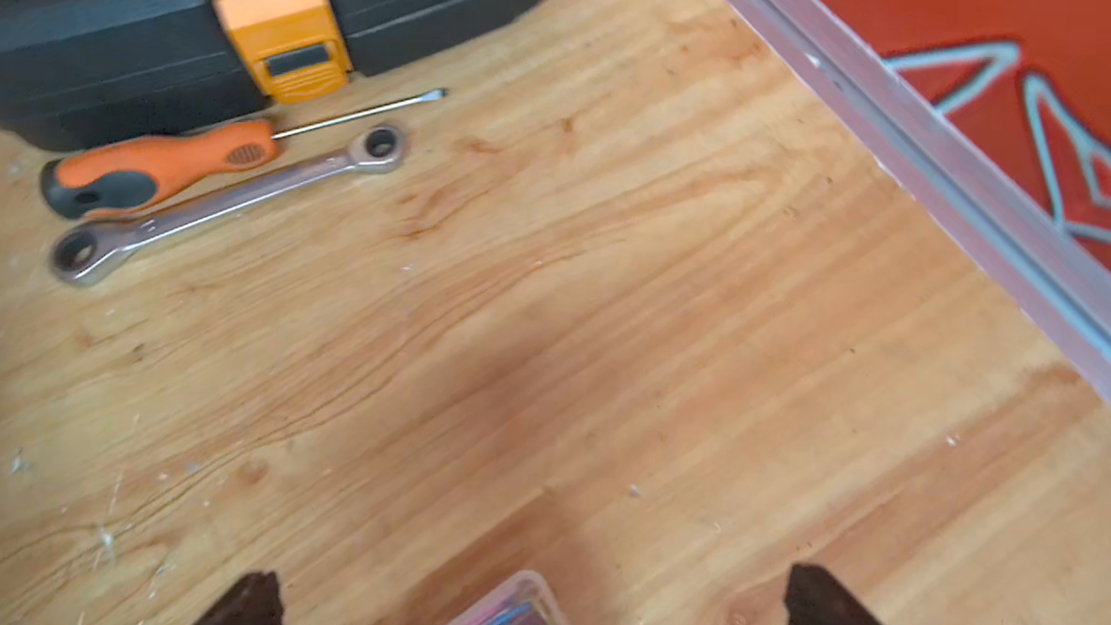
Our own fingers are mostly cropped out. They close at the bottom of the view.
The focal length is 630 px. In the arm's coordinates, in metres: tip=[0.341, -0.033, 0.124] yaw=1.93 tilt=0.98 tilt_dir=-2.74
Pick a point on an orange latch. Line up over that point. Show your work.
Orange latch: at (277, 18)
Where the gripper would land: (557, 617)
Gap right in the image ≈ -0.100 m
Gap up in the image ≈ 0.177 m
Image right, in the arm's axes = (cos(yaw), sin(yaw)) = (cos(1.93), sin(1.93)) = (-0.352, 0.936)
Image up, in the arm's axes = (-sin(yaw), cos(yaw)) = (-0.936, -0.352)
Move = gap right * image right + gap up * image up = -0.100 * (-0.352, 0.936) + 0.177 * (-0.936, -0.352) = (-0.130, -0.156) m
New position = tip + move = (0.341, -0.033) + (-0.130, -0.156) = (0.211, -0.189) m
Length of the move = sqrt((-0.130)^2 + (-0.156)^2) = 0.203 m
Lined up to begin with (within 0.02 m)? 0.203 >= 0.02, so no
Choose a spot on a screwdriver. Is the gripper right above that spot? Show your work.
Screwdriver: at (114, 178)
Where the gripper would land: (557, 617)
Gap right in the image ≈ -0.164 m
Gap up in the image ≈ 0.132 m
Image right, in the arm's axes = (cos(yaw), sin(yaw)) = (cos(1.93), sin(1.93)) = (-0.352, 0.936)
Image up, in the arm's axes = (-sin(yaw), cos(yaw)) = (-0.936, -0.352)
Move = gap right * image right + gap up * image up = -0.164 * (-0.352, 0.936) + 0.132 * (-0.936, -0.352) = (-0.066, -0.200) m
New position = tip + move = (0.341, -0.033) + (-0.066, -0.200) = (0.275, -0.233) m
Length of the move = sqrt((-0.066)^2 + (-0.200)^2) = 0.211 m
Lined up (within 0.02 m)? 0.211 >= 0.02, so no
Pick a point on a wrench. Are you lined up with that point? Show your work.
Wrench: at (89, 252)
Where the gripper would land: (557, 617)
Gap right in the image ≈ -0.176 m
Gap up in the image ≈ 0.111 m
Image right, in the arm's axes = (cos(yaw), sin(yaw)) = (cos(1.93), sin(1.93)) = (-0.352, 0.936)
Image up, in the arm's axes = (-sin(yaw), cos(yaw)) = (-0.936, -0.352)
Move = gap right * image right + gap up * image up = -0.176 * (-0.352, 0.936) + 0.111 * (-0.936, -0.352) = (-0.042, -0.204) m
New position = tip + move = (0.341, -0.033) + (-0.042, -0.204) = (0.299, -0.237) m
Length of the move = sqrt((-0.042)^2 + (-0.204)^2) = 0.208 m
Lined up (within 0.02 m)? 0.208 >= 0.02, so no
